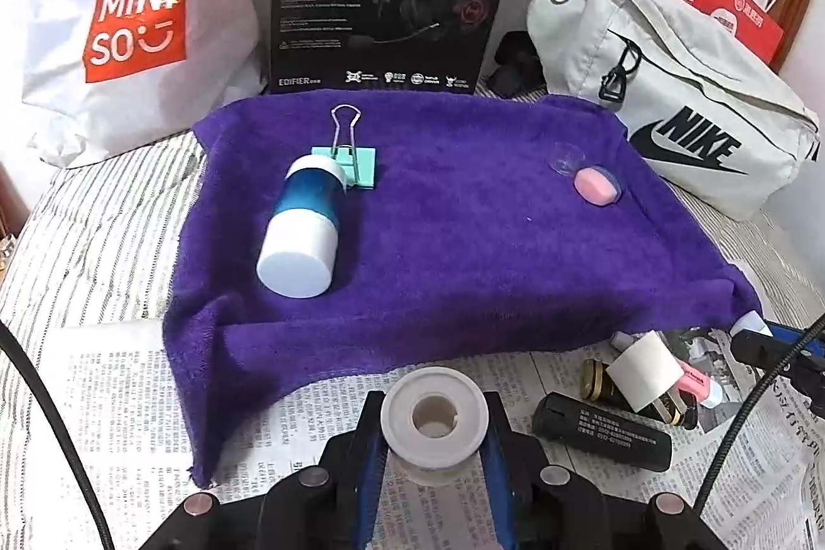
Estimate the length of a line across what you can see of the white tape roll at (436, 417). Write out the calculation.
Actual size ≈ 2.8 cm
Edges: (386, 393), (475, 451)
Apparent size = √((475 − 386)² + (451 − 393)²) = 106 px
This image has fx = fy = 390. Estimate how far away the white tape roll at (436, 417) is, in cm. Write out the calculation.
Depth = focal length × actual size ÷ apparent size = 390 × 2.8 ÷ 106 = 10.3 cm
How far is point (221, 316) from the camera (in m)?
0.134
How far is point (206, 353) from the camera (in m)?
0.117
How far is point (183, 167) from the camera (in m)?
0.236
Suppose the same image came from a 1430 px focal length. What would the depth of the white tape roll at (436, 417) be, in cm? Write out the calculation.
Depth = focal length × actual size ÷ apparent size = 1430 × 2.8 ÷ 106 = 37.8 cm
